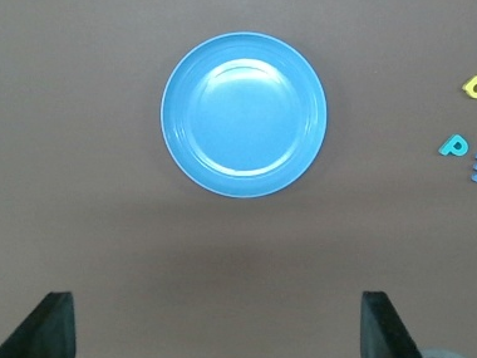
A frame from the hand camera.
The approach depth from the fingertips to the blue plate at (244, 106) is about 17.2 inches.
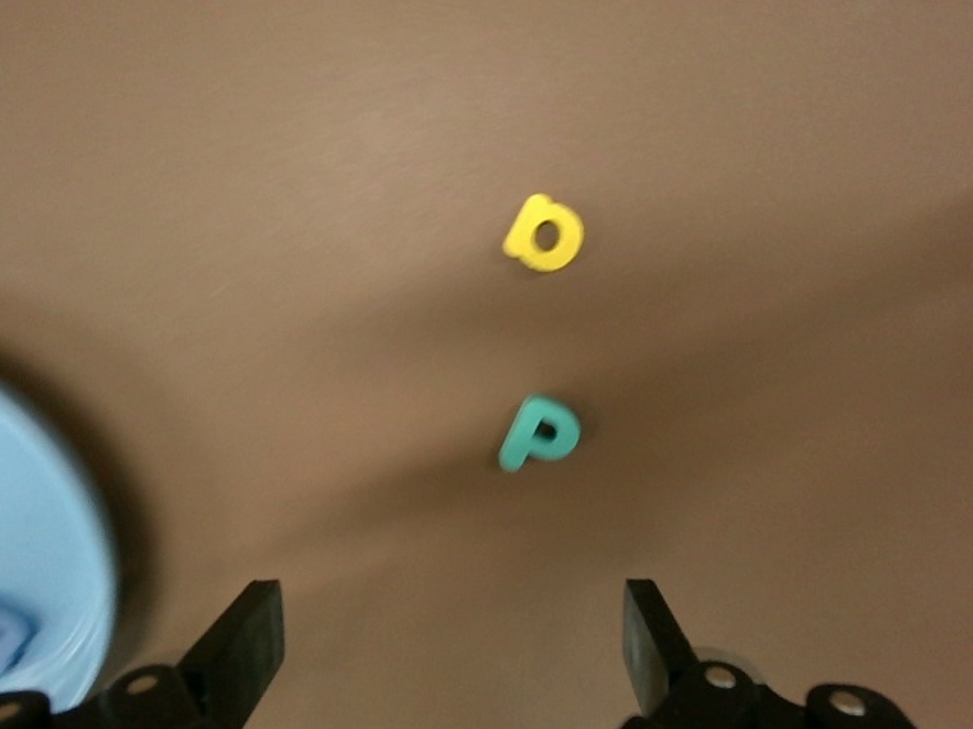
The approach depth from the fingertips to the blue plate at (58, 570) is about 2.9 inches.
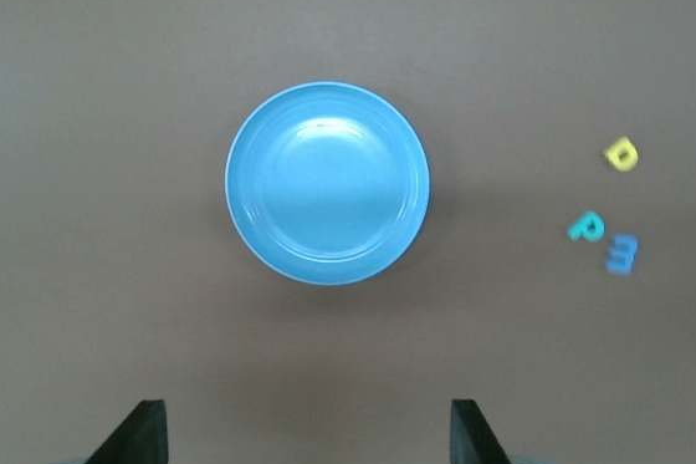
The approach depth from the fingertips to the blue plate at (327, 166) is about 12.7 inches.
